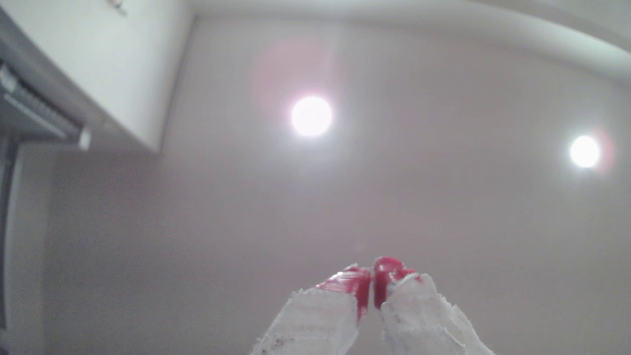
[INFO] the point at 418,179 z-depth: 19.4 in
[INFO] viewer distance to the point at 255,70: 20.6 in
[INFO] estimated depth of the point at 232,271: 18.4 in
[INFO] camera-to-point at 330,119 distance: 20.0 in
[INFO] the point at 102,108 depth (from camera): 14.6 in
